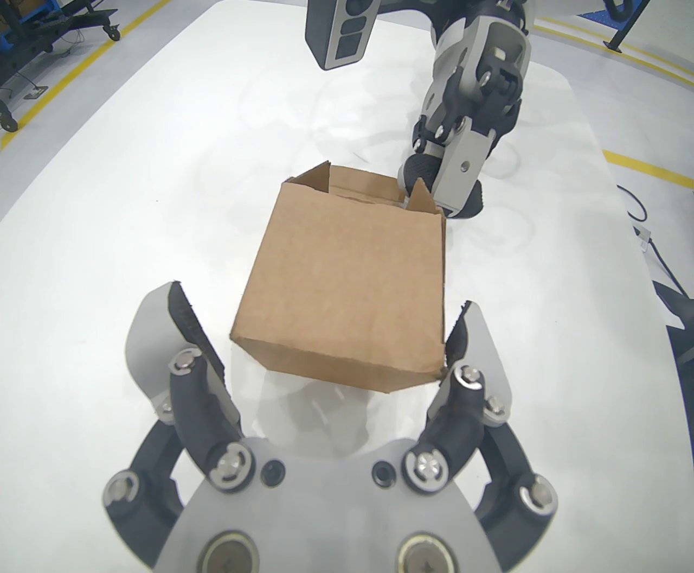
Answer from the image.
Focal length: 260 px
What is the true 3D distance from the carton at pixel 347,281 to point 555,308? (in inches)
Straight line: 8.0 inches.
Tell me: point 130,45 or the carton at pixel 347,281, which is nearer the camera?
The carton at pixel 347,281 is nearer the lens.
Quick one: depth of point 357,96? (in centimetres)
30.0 centimetres.
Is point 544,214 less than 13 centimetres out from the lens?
no
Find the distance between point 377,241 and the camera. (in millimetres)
Roughly 119 millimetres from the viewpoint.
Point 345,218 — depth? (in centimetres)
I'd estimate 12.3 centimetres.
